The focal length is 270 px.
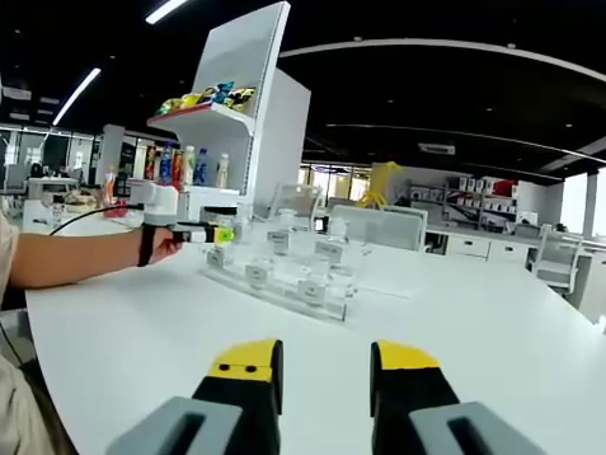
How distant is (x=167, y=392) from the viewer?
0.199m

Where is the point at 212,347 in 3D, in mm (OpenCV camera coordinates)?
(-114, 149, 297)

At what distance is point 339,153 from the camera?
565.8 centimetres

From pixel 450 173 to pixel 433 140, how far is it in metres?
0.791

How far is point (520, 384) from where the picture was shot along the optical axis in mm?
203

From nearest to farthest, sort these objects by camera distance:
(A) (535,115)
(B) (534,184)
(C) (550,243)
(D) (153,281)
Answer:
(D) (153,281)
(C) (550,243)
(A) (535,115)
(B) (534,184)

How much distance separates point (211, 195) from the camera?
3.737ft

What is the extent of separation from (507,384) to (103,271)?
0.632 m

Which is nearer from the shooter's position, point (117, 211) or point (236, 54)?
point (117, 211)

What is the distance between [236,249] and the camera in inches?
21.14

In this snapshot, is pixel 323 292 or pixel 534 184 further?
pixel 534 184

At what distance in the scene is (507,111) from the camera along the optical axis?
298.6cm

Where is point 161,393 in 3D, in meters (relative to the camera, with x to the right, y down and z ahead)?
(-0.139, 0.159, 0.195)

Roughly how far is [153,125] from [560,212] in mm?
6562

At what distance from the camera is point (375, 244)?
1.167 metres

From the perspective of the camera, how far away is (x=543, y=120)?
2.690m

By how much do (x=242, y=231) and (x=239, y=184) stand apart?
2.671 ft

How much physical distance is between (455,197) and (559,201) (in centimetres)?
248.9

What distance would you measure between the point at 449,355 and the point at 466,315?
0.173 meters

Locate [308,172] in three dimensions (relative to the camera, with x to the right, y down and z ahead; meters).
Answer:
(0.099, -1.140, 5.458)

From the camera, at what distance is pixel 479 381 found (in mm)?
231

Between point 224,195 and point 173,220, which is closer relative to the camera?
point 173,220

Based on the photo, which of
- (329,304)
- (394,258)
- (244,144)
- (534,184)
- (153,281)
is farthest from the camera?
(534,184)
